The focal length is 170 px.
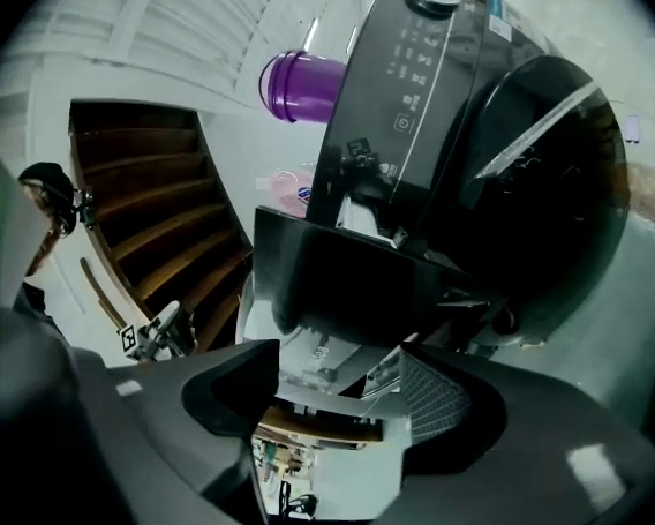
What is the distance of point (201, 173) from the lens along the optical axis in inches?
55.80

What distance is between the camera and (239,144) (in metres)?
1.40

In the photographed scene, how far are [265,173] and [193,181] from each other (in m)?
0.68

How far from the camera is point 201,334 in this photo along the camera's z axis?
1163mm

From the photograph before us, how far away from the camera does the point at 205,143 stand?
4.390ft

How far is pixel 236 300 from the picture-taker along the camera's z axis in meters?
1.54

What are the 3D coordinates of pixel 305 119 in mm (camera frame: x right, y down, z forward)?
(-57, -331, 337)

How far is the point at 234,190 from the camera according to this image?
1.59m

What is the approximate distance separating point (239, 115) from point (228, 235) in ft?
3.90

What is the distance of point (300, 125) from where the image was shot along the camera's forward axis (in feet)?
4.42

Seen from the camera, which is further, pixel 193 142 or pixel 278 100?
pixel 193 142

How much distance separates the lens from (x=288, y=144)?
1411mm

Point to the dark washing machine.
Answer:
[524, 178]

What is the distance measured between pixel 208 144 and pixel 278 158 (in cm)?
78.3

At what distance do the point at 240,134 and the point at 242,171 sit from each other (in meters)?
0.37

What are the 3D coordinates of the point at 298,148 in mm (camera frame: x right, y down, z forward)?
(-279, -1039, 1421)
